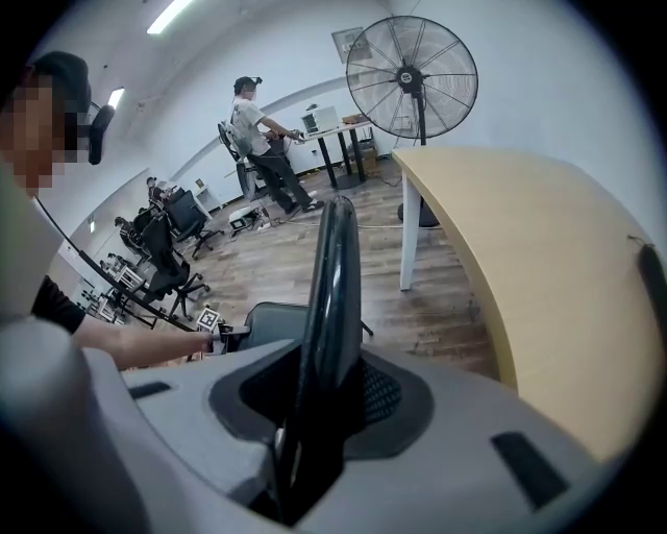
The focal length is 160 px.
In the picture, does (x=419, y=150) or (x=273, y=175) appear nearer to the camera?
(x=419, y=150)

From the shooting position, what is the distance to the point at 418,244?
1.066 metres

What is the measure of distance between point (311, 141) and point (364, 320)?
3051 millimetres

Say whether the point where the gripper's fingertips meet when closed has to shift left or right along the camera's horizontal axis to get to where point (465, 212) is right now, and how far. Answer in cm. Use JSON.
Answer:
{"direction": "right", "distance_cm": 21.0}

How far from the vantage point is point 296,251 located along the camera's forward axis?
1450 mm

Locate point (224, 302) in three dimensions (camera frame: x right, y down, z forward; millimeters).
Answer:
(-948, 339, 1336)

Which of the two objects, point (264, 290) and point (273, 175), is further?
point (273, 175)

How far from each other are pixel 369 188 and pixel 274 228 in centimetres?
128.6

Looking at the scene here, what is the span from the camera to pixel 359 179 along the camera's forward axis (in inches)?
79.97

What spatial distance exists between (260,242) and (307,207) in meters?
0.712

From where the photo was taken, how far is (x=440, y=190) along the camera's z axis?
221 mm

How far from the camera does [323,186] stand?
224.9cm

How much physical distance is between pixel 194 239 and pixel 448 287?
428.1 centimetres

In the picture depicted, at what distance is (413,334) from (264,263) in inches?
54.22

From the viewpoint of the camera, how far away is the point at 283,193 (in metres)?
1.841

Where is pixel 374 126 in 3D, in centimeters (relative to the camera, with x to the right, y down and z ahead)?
(82.9, -231.5, 201.2)

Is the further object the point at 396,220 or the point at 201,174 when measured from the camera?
the point at 201,174

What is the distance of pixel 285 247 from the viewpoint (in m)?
1.545

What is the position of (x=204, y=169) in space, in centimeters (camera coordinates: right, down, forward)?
(-283.2, -232.5, 283.7)

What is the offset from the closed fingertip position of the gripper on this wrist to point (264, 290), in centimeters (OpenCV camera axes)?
(-49.8, 14.2, 116.2)

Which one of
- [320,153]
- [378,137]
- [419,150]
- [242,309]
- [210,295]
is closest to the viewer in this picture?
[419,150]

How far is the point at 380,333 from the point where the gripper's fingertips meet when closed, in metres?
0.815

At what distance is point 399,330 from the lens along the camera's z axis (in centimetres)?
77.1

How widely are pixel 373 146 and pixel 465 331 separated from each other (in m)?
2.815

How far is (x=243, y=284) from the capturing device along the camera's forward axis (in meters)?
1.416

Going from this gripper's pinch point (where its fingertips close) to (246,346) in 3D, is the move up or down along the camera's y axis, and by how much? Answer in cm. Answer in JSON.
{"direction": "down", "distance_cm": 22.1}

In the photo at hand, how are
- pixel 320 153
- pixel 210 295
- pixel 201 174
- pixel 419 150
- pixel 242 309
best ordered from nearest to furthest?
pixel 419 150 → pixel 242 309 → pixel 210 295 → pixel 320 153 → pixel 201 174
